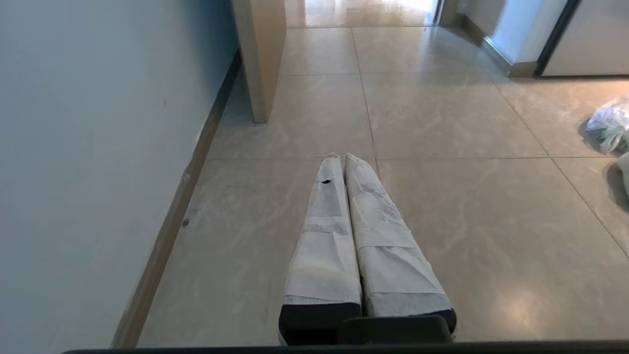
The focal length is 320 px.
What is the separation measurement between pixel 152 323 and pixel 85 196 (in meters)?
0.342

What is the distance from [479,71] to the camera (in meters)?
1.558

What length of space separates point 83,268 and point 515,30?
1.830m

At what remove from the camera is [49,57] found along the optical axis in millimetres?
494

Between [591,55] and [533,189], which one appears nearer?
[533,189]

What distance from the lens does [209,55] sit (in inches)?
47.79

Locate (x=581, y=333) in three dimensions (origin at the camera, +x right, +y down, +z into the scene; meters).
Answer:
(0.589, 0.331, 0.698)

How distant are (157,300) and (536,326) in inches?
34.73

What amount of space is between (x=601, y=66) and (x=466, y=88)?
0.615m

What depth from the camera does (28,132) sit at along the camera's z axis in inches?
18.09

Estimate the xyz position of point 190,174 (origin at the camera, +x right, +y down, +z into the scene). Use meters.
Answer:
(-0.390, -0.026, 1.009)

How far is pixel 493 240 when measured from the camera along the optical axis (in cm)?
87.4

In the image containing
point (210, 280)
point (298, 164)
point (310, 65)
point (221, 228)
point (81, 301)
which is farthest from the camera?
point (310, 65)

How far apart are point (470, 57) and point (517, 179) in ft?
3.033

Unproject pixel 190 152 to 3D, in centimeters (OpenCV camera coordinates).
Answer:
(-40.0, -9.7, 103.9)

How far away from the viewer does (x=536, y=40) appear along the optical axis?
1400mm

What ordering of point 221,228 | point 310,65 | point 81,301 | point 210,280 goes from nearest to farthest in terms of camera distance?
point 81,301 → point 210,280 → point 221,228 → point 310,65

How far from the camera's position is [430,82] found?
1.488 meters

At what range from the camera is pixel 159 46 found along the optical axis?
2.737 feet

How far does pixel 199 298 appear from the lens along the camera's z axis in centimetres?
77.2

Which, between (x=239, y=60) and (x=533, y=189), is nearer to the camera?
(x=533, y=189)

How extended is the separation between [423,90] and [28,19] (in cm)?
134.6

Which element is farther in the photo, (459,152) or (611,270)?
(459,152)
